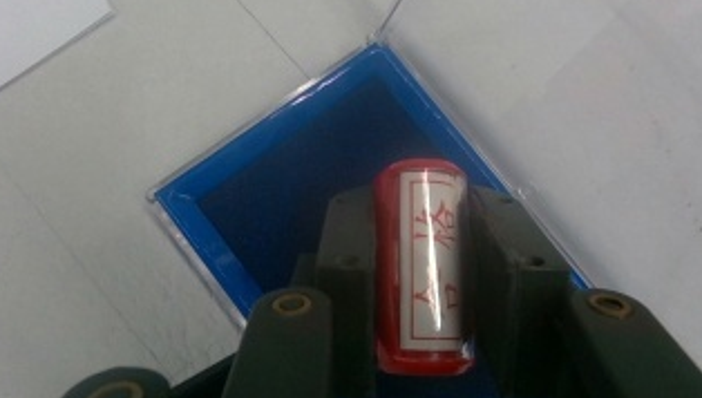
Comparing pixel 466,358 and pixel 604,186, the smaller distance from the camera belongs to pixel 466,358.
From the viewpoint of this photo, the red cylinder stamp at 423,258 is 9 centimetres away.
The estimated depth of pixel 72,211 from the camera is 15 centimetres.
